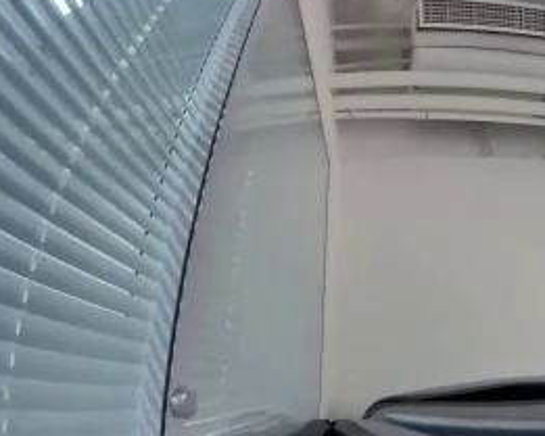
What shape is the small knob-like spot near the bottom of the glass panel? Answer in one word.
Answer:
Round
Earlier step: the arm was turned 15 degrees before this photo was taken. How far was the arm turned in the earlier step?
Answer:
The arm was turned 15 degrees.
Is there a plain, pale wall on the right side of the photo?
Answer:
Yes, there is a plain, pale wall on the right.
I'm wondering how far the ceiling vent at (x=493, y=19) is from point (x=120, y=238). I need it in cm. Round it. Format: JSON
Answer:
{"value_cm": 209}
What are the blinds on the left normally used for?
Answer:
They are used to control how much light comes in and to give privacy.
Which is farther away in this picture, the ceiling vent at (x=493, y=19) or point (x=111, y=51)? Format: JSON
Answer:
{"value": "ceiling vent at (x=493, y=19)"}
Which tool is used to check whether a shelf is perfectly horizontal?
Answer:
A spirit level
